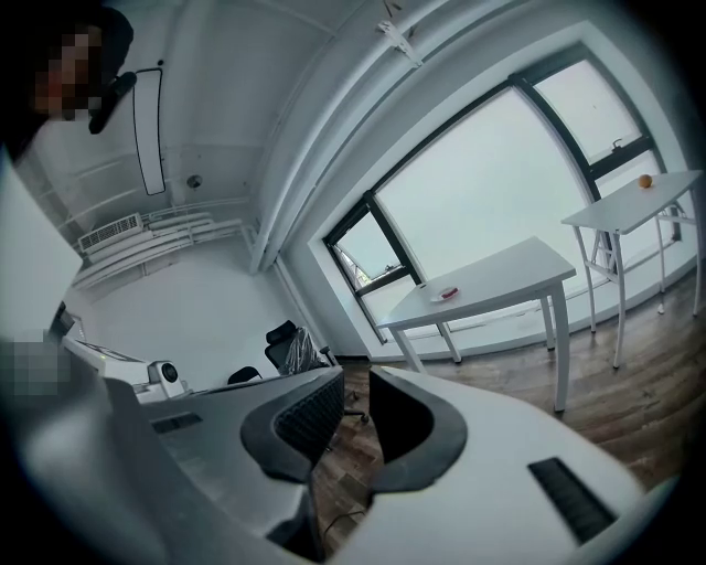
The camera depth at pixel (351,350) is 2.3 m.
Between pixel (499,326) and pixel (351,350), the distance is 1.8 m.
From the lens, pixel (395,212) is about 1.5 m away.
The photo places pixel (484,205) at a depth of 1.0 m.
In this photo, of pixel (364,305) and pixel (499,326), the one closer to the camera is pixel (499,326).
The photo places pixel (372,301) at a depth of 2.2 m.
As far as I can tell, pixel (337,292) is 2.0 m from the camera.
